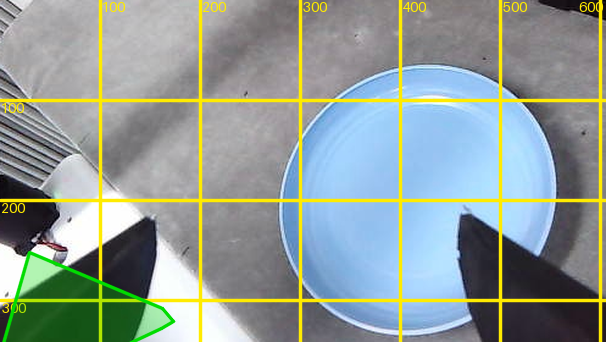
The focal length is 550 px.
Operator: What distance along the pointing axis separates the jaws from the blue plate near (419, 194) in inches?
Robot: 9.6 in
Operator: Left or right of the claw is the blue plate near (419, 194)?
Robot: right
